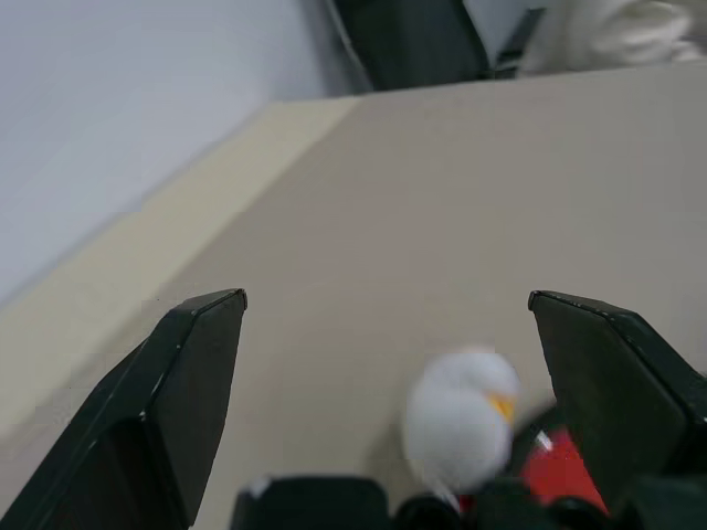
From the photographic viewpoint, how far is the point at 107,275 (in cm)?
46.4

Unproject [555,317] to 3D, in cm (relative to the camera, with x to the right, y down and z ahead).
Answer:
(4.4, 1.1, 9.5)

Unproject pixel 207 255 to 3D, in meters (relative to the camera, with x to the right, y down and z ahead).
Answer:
(-0.148, -0.012, 0.442)

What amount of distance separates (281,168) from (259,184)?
0.042m

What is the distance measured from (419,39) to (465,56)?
0.129m

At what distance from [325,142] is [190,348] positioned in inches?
21.87

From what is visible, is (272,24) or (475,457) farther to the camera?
(272,24)

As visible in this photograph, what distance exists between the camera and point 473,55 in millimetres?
934

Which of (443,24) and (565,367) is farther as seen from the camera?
(443,24)

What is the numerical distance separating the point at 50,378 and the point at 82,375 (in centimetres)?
3.4

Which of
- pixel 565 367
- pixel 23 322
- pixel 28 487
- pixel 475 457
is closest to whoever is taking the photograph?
pixel 28 487

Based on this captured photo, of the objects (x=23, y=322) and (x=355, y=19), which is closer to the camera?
(x=23, y=322)

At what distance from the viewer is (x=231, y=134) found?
28.64 inches

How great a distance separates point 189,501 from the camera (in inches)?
2.67

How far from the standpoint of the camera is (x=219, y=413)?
0.272 ft

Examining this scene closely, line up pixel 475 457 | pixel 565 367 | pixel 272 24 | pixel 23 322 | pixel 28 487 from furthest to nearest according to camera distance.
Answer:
pixel 272 24, pixel 23 322, pixel 475 457, pixel 565 367, pixel 28 487

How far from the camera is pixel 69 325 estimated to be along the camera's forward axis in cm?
40.9

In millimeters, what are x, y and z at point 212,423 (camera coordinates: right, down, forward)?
(-25, 28, 78)

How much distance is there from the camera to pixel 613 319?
7.6cm

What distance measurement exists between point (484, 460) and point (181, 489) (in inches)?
5.54

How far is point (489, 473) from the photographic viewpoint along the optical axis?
176 millimetres

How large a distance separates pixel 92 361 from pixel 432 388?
0.980ft

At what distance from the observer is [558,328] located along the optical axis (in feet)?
0.305
